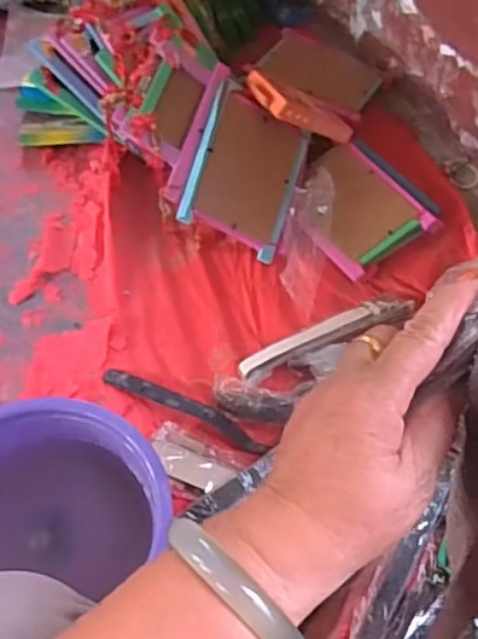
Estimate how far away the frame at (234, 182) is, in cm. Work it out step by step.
Edge pixels: (231, 79), (183, 223)
Actual size ≈ 22.0 cm
Size in the image = √((231 − 183)² + (223 − 79)²) = 152 px
Focal length ≈ 680 px
Depth = focal length × actual size / size in the image = 680 × 22.0 / 152 = 98.4 cm
